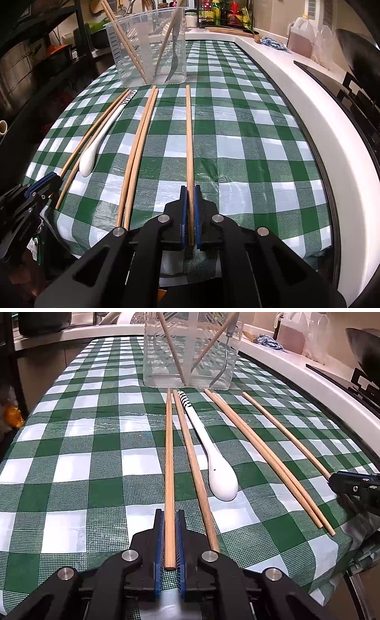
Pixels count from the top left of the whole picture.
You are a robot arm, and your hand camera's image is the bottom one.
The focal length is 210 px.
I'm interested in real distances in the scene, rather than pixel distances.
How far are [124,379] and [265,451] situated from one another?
241 millimetres

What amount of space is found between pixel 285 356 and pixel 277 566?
59.8 cm

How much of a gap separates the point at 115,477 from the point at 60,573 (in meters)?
0.097

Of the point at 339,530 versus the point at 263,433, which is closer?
the point at 339,530

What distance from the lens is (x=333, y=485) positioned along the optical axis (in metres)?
0.176

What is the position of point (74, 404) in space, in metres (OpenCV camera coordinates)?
(-0.143, -0.077, 0.222)

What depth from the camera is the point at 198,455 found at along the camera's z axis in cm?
18.4

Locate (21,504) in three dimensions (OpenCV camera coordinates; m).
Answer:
(-0.123, 0.029, 0.113)

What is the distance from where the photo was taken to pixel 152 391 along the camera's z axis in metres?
0.273

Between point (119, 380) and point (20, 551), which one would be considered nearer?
point (20, 551)

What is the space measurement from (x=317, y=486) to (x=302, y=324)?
34.52 inches

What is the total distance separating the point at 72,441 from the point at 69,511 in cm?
8.1

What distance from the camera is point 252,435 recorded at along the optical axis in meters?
0.219

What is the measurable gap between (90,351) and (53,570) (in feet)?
1.790

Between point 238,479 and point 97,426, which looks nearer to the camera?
point 238,479

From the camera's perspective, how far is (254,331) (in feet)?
2.640

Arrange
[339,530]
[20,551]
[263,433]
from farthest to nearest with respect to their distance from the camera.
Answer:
[263,433], [339,530], [20,551]

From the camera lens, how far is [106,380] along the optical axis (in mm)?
288

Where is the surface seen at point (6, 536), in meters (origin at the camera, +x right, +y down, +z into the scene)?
(-0.122, 0.049, 0.092)

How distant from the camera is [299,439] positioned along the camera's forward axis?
0.240m

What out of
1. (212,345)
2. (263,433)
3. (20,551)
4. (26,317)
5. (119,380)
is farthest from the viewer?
(26,317)

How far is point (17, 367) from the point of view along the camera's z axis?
52.4cm

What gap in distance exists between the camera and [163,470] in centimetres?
16.5
